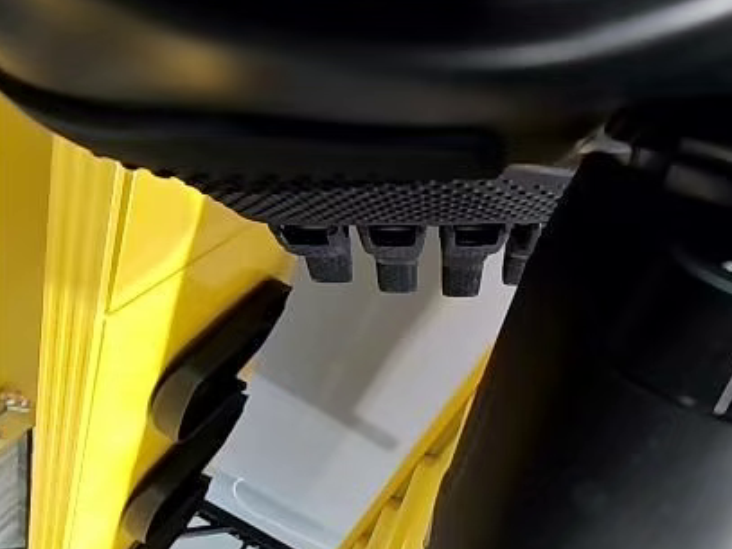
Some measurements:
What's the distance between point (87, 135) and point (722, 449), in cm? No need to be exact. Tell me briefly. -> They're about 8 centimeters apart.
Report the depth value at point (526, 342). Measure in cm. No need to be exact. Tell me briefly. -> Maybe 6 centimeters.
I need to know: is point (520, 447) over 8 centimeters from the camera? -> Nope
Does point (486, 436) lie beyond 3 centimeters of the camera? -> Yep
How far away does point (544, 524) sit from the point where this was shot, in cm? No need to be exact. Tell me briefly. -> Somewhere near 6 centimeters.
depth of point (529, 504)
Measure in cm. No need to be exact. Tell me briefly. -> 6 centimeters from the camera.
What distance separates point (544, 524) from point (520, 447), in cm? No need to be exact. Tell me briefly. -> Somewhere around 1 centimeter.
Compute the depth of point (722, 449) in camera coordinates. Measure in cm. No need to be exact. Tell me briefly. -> Somewhere near 5 centimeters.
